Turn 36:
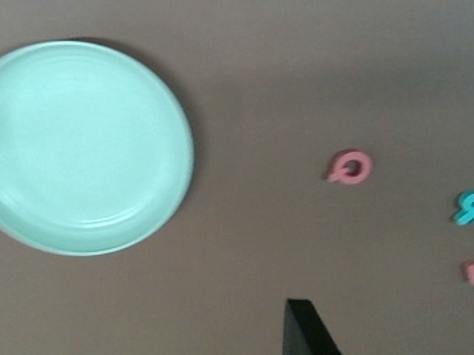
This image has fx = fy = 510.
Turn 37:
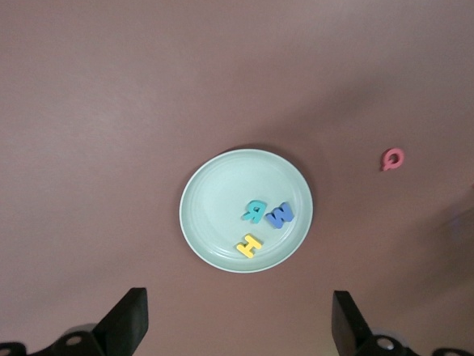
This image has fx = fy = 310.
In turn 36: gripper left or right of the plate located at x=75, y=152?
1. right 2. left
1.
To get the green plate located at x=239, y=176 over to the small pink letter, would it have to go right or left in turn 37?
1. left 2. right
2.
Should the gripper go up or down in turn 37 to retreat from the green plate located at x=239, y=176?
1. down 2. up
1.
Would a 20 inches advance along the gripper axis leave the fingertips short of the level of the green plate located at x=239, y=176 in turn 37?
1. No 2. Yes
1.
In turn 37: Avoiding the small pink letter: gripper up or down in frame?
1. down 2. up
1.
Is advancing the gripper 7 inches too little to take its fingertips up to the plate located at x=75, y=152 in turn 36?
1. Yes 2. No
1.
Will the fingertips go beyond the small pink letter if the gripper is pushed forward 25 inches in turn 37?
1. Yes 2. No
1.
